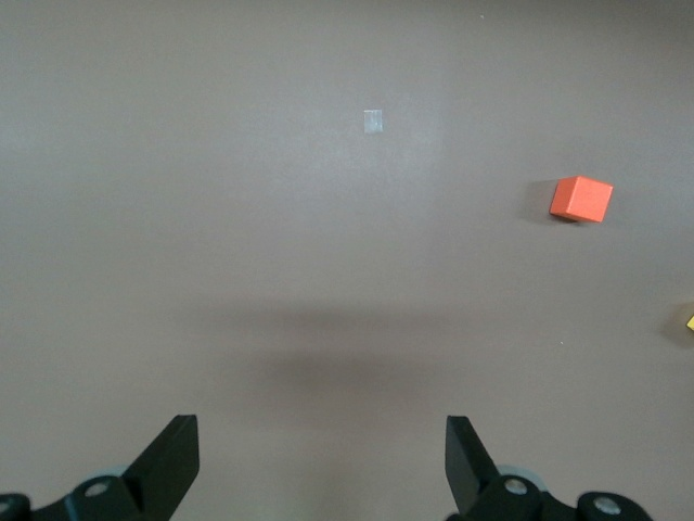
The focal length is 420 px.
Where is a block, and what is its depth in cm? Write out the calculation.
Position in the image: (581, 198)
Endpoints: (575, 219), (587, 178)
Span in the image = √((587 − 575)² + (219 − 178)²) = 43 px
Real span ≈ 5.4 cm
Distance from the camera = focal length × real span / span in the image = 420 × 5.4 / 43 = 52.7 cm
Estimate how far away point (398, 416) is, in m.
0.615
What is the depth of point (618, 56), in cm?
55.2
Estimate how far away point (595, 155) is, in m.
0.569
